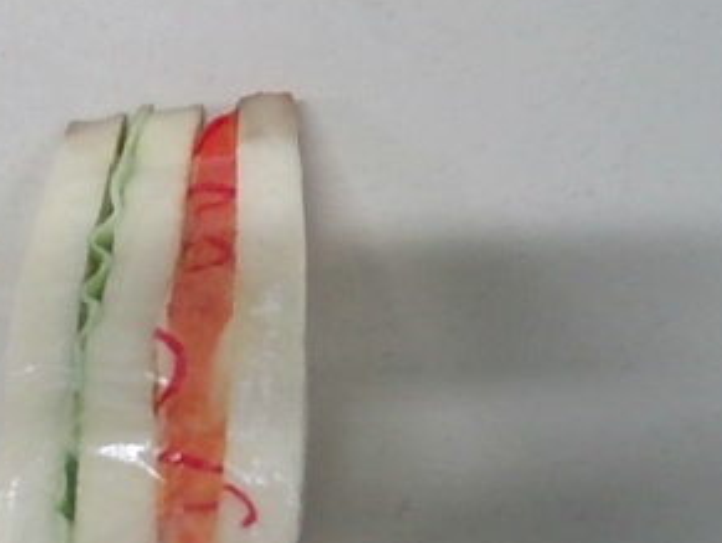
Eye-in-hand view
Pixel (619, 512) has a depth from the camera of 221 millimetres.
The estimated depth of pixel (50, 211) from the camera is 171 millimetres.
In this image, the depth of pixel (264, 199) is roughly 174 millimetres.
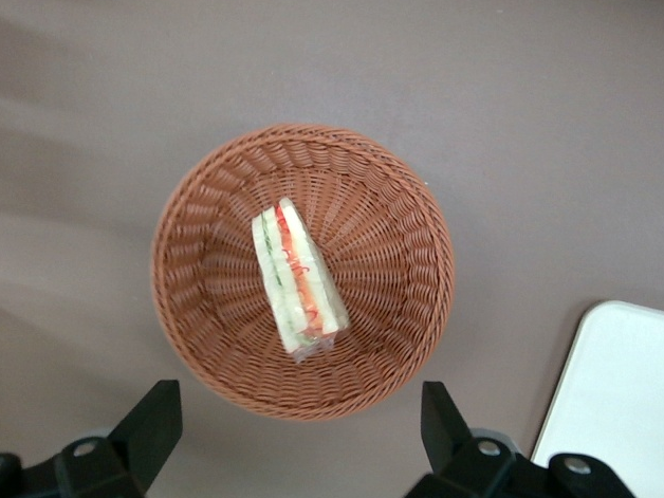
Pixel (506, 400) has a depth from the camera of 471 millimetres.
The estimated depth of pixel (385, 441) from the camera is 480 millimetres.
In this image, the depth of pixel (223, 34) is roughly 414 millimetres.
